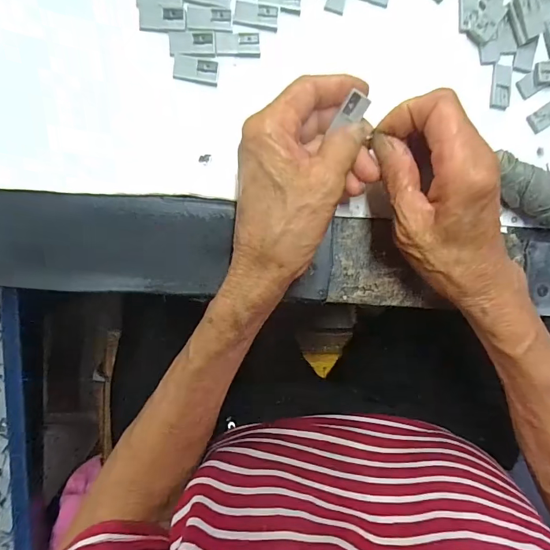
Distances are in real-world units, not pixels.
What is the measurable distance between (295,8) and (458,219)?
170mm

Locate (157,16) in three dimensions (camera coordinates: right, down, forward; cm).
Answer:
(-7.1, -15.5, 24.5)

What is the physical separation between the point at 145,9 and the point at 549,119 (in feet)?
0.89

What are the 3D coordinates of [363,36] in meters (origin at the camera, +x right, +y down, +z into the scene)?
(0.058, -0.156, 0.267)

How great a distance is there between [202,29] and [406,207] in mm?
164

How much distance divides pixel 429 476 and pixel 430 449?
3.6 cm

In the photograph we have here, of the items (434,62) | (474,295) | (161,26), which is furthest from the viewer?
(434,62)

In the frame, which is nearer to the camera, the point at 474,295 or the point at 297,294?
the point at 474,295

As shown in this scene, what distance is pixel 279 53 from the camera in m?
0.26

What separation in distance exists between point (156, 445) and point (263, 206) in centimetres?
14.2

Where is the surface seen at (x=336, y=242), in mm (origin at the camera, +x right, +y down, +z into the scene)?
(41, -22, 267)

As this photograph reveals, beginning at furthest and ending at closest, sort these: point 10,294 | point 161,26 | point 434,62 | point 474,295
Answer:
1. point 10,294
2. point 434,62
3. point 161,26
4. point 474,295

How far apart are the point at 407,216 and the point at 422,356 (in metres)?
0.36

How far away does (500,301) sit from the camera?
224 millimetres

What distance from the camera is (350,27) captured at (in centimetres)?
26.5

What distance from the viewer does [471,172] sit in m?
0.19

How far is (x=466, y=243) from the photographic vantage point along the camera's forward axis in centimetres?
21.0

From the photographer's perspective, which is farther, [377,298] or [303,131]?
[377,298]

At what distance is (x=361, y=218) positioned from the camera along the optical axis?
265 mm

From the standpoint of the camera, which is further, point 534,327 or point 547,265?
point 547,265

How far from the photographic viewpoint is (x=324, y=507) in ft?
0.74

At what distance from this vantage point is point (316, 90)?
214 millimetres

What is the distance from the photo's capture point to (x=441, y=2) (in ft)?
0.89
